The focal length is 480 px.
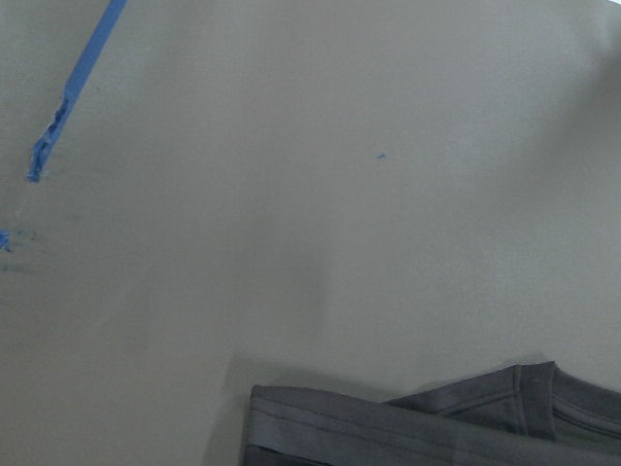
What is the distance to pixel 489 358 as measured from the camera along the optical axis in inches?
10.57

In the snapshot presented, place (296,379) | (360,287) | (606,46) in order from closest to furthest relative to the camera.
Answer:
(296,379) → (360,287) → (606,46)

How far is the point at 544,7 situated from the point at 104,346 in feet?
1.247

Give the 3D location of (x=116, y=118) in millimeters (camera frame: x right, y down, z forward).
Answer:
(-115, -68, 284)

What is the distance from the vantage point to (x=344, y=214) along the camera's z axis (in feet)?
0.933

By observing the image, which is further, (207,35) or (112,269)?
(207,35)

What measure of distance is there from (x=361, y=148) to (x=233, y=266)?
0.109m

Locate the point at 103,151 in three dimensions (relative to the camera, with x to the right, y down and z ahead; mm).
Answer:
(-119, -47, 277)

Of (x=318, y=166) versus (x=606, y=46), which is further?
(x=606, y=46)

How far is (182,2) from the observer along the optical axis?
1.040 feet

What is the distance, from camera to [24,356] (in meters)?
0.237

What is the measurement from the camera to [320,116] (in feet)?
0.994

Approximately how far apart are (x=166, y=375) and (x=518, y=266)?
21.0cm

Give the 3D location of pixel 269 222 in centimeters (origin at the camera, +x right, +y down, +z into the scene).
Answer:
(-2.4, -0.6, 27.6)

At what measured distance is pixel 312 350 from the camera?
25.7 cm

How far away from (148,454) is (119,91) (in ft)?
0.672

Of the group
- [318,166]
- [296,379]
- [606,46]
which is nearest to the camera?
[296,379]

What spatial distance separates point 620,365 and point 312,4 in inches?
11.86

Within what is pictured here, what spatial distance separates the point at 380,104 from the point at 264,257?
12.9cm

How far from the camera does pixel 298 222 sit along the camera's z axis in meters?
0.279

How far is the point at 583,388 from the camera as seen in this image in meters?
0.268

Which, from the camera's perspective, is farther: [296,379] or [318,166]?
[318,166]

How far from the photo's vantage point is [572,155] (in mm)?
319
